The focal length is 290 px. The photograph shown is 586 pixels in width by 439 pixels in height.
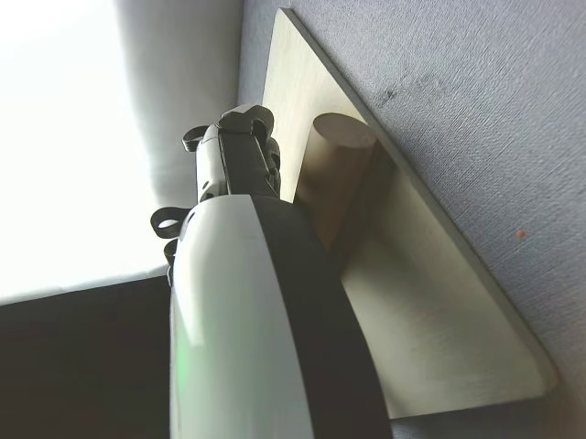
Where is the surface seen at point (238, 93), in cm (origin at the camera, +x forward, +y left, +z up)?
(28.8, 6.6, 15.2)

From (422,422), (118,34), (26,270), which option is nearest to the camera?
(422,422)

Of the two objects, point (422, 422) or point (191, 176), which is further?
point (191, 176)

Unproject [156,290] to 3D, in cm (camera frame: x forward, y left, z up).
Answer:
(54.7, 28.3, -9.0)

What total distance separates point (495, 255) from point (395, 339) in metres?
0.06

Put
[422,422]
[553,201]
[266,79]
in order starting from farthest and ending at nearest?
[266,79] > [422,422] > [553,201]

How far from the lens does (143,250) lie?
0.45 meters

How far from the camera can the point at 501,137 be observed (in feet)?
0.27

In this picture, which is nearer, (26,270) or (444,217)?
(444,217)

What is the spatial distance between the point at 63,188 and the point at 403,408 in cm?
40.7

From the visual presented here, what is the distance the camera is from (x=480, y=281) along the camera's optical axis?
0.09 meters

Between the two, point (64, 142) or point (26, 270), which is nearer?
point (64, 142)

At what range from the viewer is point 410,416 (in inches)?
5.51

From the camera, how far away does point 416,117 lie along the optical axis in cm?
10.8

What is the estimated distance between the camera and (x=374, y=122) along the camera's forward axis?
12.5 cm

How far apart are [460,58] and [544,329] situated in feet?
0.28

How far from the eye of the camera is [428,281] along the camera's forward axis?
11.2cm

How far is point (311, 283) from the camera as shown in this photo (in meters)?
0.07

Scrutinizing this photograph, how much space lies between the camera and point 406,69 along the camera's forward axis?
10.7cm

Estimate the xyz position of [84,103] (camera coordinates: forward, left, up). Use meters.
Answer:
(0.266, 0.210, 0.134)

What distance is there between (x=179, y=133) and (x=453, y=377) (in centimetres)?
33.4

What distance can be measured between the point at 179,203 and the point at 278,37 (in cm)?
27.6

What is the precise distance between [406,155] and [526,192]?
0.05 meters
